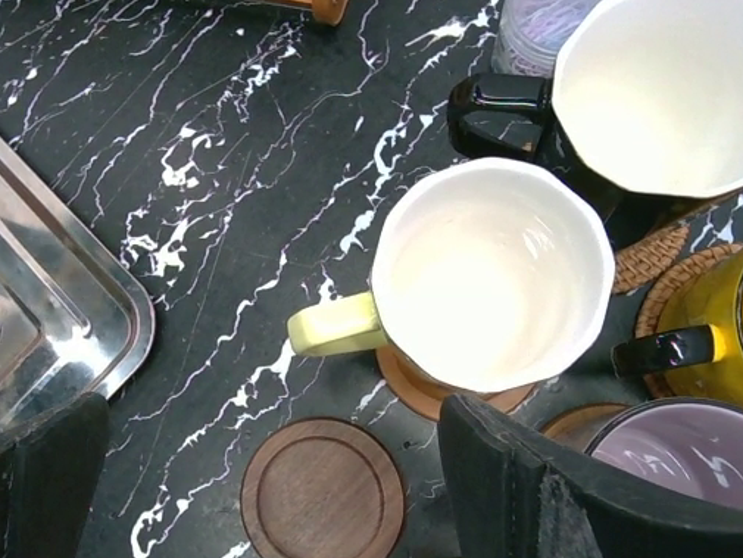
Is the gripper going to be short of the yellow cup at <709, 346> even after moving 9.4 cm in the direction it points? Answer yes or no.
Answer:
no
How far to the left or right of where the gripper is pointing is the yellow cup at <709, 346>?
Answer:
right: 16.4 cm
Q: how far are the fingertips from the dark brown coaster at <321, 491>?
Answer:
about 17.6 cm
